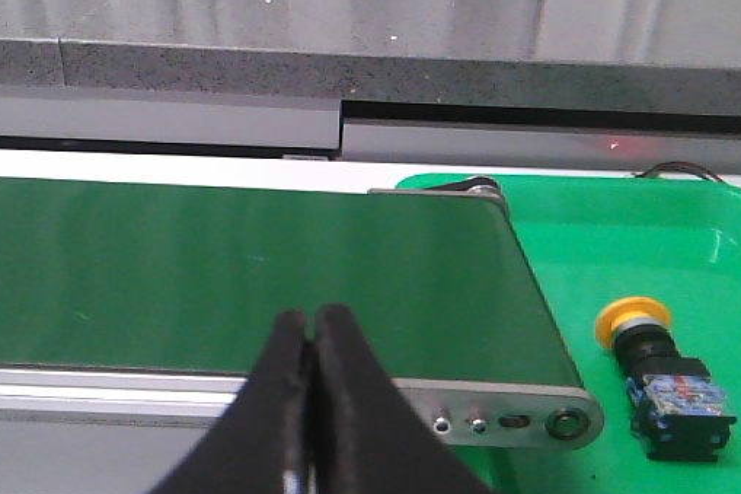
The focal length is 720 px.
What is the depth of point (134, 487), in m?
0.30
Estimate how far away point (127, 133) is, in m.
0.60
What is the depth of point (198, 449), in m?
0.07
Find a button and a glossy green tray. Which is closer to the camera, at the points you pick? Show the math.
Button: at (663, 372), depth ≈ 33.6 cm
Glossy green tray: at (666, 258), depth ≈ 48.5 cm
Depths: 33.6 < 48.5
Answer: button
